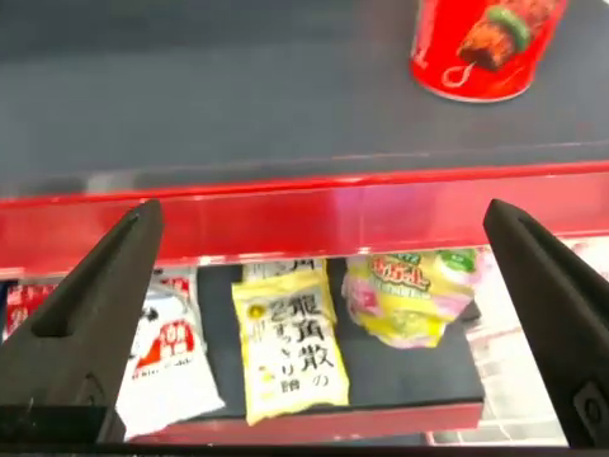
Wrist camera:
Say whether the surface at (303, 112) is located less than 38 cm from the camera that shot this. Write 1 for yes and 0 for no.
1
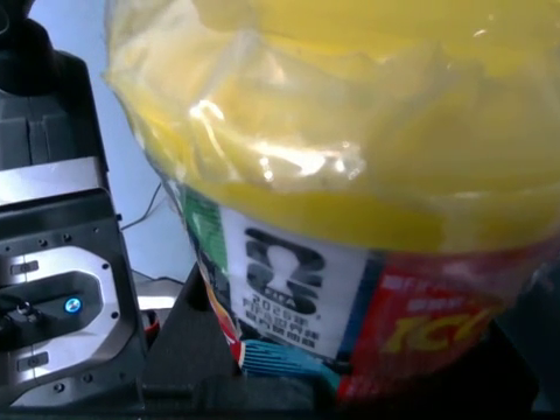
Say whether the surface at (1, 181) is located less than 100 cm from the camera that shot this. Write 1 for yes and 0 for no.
1
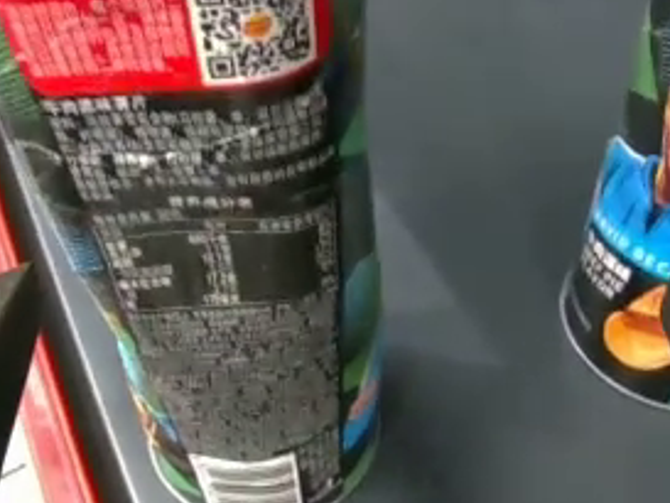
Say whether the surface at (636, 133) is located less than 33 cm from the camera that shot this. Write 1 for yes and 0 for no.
1
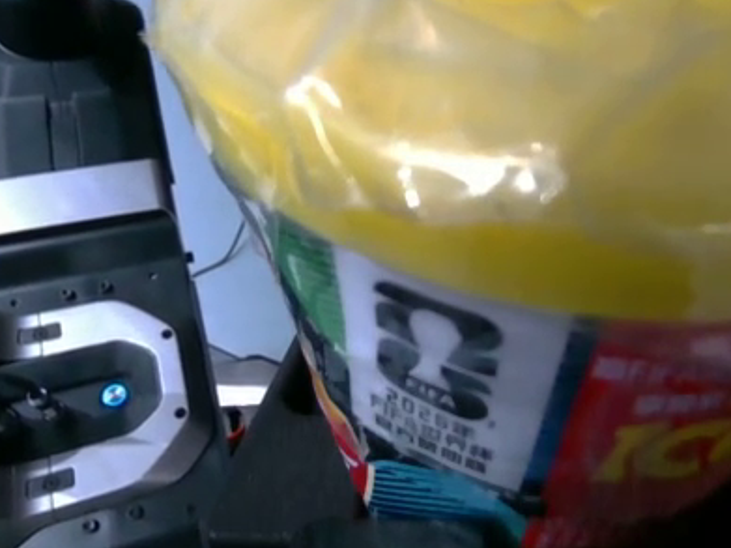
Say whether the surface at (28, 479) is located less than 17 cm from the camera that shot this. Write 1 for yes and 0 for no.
0
